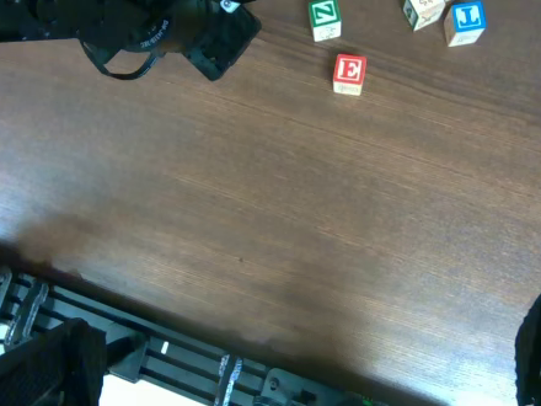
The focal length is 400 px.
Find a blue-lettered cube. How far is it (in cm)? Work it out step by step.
Position in the image: (464, 22)
Edge pixels: (462, 3), (468, 43)
Apparent size = √((468 − 462)² + (43 − 3)²) = 40 px
Physical size ≈ 4.0 cm
Depth = focal length × physical size / apparent size = 400 × 4.0 / 40 = 40.0 cm
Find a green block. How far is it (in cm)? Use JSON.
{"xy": [325, 12], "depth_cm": 42.2}
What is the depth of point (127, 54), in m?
0.474
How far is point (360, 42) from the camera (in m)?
0.447
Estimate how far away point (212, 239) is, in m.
0.440
